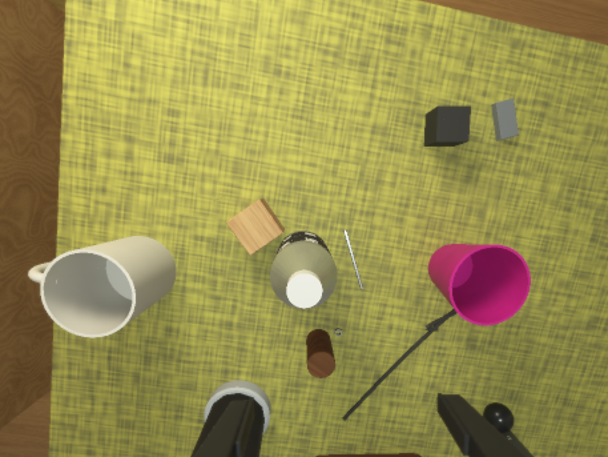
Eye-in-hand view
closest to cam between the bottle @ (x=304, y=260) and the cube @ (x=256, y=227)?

The bottle is closer.

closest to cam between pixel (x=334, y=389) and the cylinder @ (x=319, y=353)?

The cylinder @ (x=319, y=353) is closer.

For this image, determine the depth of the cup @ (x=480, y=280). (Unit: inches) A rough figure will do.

About 16 in.

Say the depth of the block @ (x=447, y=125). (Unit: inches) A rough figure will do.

It's roughly 15 in from the lens.

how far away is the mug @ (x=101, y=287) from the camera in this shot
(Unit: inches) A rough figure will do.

I'd estimate 16 in.

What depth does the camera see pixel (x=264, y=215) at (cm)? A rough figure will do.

Somewhere near 39 cm.

